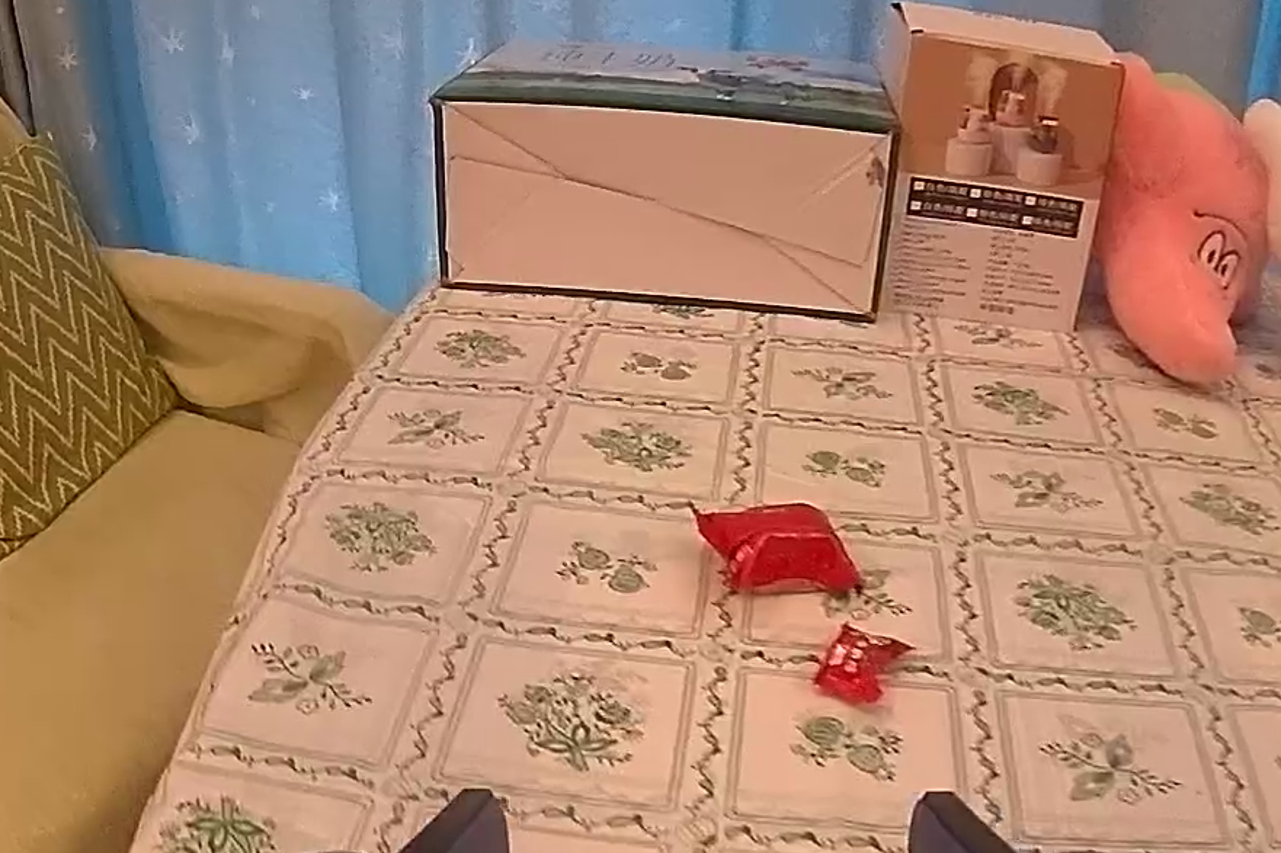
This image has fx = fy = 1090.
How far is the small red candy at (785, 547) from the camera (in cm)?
45.4
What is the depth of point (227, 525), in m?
1.02
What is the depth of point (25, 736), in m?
0.78
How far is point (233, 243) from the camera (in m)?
1.23
